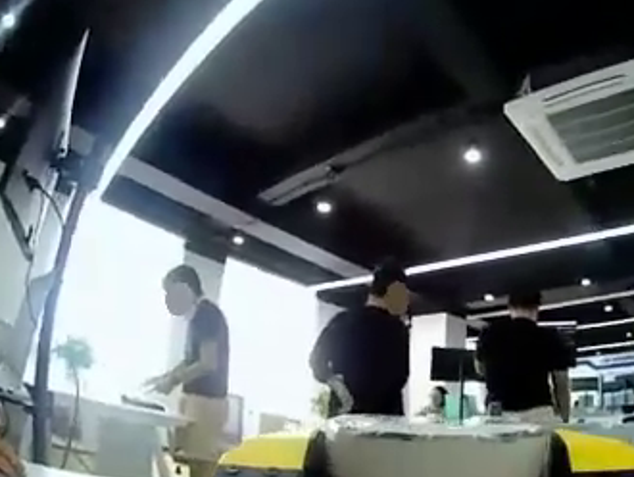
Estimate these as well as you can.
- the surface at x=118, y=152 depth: 3.10 metres
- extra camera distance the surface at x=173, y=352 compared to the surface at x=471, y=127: 1.74 metres
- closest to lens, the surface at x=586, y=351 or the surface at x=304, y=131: The surface at x=304, y=131
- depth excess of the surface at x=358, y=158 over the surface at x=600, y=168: 1.09 metres
